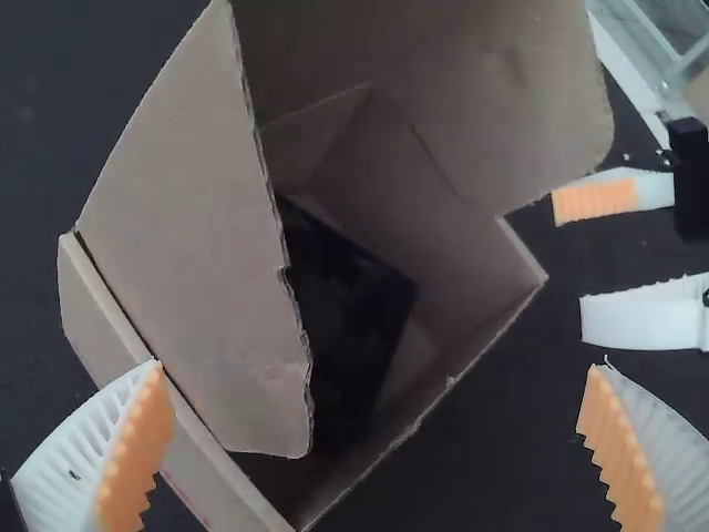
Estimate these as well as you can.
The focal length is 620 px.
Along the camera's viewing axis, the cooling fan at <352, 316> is thirty-two centimetres out.
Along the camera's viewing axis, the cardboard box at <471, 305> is thirty-two centimetres out.
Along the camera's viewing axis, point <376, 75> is twenty-seven centimetres out.
